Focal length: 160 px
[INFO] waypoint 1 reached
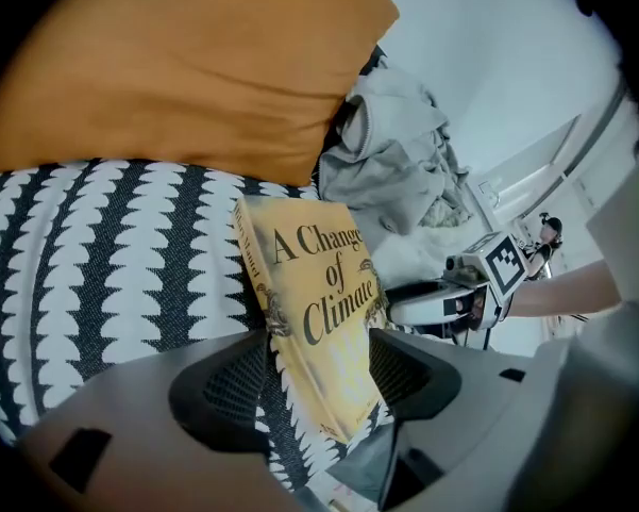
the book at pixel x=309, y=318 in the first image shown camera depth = 120 millimetres
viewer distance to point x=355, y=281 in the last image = 176 millimetres
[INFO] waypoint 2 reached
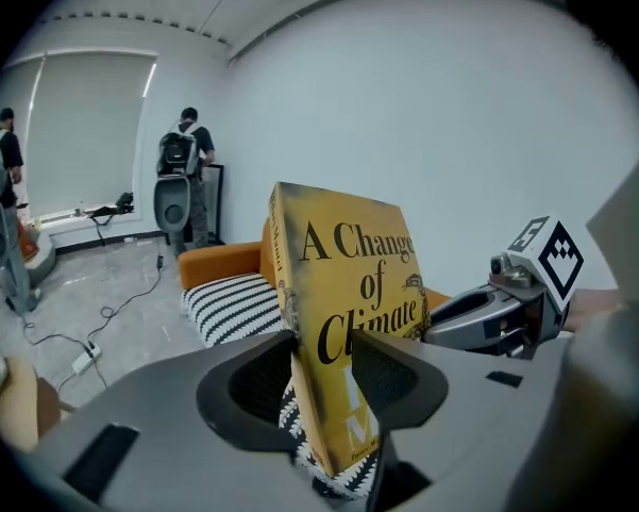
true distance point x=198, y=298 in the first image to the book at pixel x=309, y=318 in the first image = 87 millimetres
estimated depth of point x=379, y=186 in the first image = 233 millimetres
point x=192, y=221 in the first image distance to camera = 118 millimetres
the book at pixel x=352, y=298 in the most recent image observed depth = 109 millimetres
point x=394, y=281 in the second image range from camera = 128 millimetres
